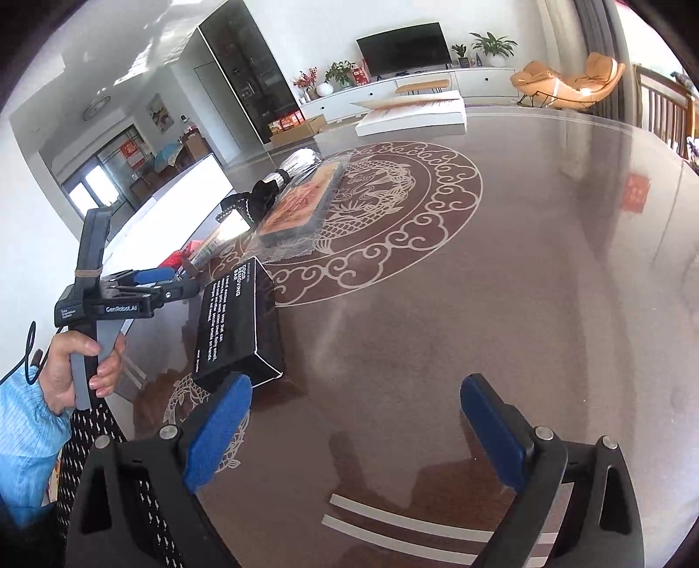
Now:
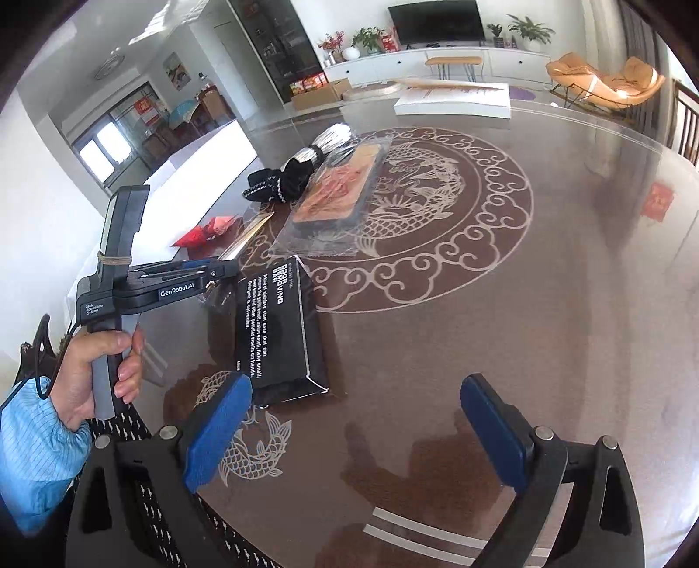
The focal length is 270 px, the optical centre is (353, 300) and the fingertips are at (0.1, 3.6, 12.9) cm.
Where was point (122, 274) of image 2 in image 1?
[92, 285]
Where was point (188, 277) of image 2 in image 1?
[159, 287]
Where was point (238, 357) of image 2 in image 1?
[199, 346]
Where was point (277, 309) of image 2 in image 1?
[235, 300]
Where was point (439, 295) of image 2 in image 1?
[388, 276]
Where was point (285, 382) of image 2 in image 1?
[236, 363]
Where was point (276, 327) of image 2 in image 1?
[233, 316]
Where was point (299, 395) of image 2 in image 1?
[256, 382]
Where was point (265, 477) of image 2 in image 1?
[225, 470]
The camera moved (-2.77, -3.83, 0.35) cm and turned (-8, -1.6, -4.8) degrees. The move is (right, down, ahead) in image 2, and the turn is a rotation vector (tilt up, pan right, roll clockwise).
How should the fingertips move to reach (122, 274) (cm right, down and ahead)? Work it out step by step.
In image 1: (92, 285)
Lens distortion: too large to triangulate
Depth by eye ≈ 14.9 cm
Right of the camera ≈ -17.6 cm
Down from the camera ≈ -2.0 cm
Offset = (right, down, depth) - fingertips = (-17.6, -2.0, 14.9) - (0.1, 3.6, 12.9) = (-17.7, -5.6, 2.0) cm
Between the fingers? no
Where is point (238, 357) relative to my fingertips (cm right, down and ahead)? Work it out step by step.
In image 1: (199, 346)
Lens distortion: significant, but it mostly cancels in the depth
Without the rotation = (199, 346) rotated by (8, 1.6, 4.8) degrees = (209, 295)
Parallax in y = 295 - 357 = -62 px
Pixels from centre = 295 - 300 = -5 px
Depth = (focal length × move down - pixels from centre × move ahead) / parallax = (270 × (-3.83) - (-5) × 0.35) / (-62) = (-1034.1 - (-1.75)) / (-62) = -1032.35 / (-62) = 16.7 cm
Right of the camera ≈ -7.7 cm
Down from the camera ≈ 3.8 cm
Offset = (right, down, depth) - fingertips = (-7.7, 3.8, 16.7) - (0.1, 3.6, 12.9) = (-7.8, 0.2, 3.8) cm
Between the fingers? no
